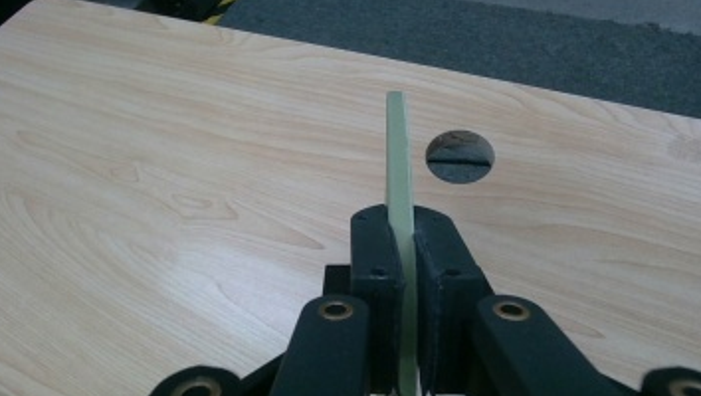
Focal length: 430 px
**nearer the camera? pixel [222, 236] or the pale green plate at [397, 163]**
pale green plate at [397, 163]

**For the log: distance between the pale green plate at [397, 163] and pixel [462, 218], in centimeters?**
18.3

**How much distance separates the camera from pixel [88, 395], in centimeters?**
26.2

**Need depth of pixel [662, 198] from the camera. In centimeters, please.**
27.5

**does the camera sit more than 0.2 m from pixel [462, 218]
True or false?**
True

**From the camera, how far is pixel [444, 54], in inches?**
48.9

